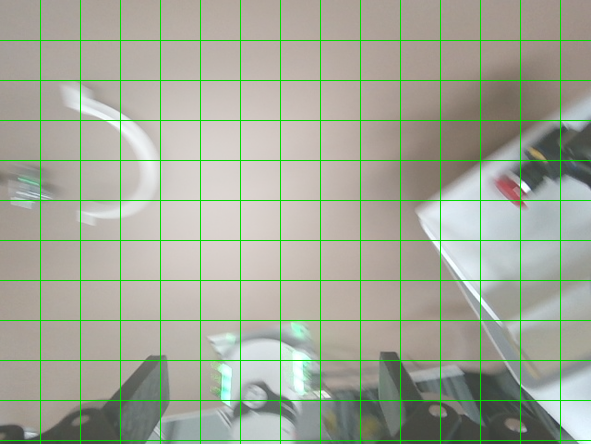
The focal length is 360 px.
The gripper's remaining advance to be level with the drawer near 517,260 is 25.9 centimeters.
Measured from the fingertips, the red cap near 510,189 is 31.3 centimeters away.
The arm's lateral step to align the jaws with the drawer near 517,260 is 27.0 centimeters to the right.
